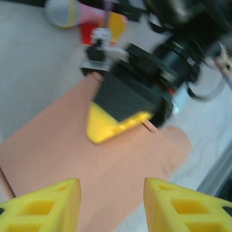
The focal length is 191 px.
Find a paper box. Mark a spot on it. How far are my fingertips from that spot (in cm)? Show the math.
Where the fingertips would meet: pixel (112, 188), depth ≈ 9.3 cm
Paper box: pixel (79, 159), depth ≈ 18.4 cm
Ahead = object depth − fingertip depth = 18.4 − 9.3 = 9.1 cm
Right of the fingertips ≈ -3.1 cm
Down from the fingertips ≈ 0.7 cm
Distance = √(ahead² + right² + down²) = √(9.1² + (-3.1)² + 0.7²) = 9.6 cm
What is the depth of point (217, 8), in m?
0.18
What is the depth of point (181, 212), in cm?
7.1
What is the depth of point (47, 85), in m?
0.30
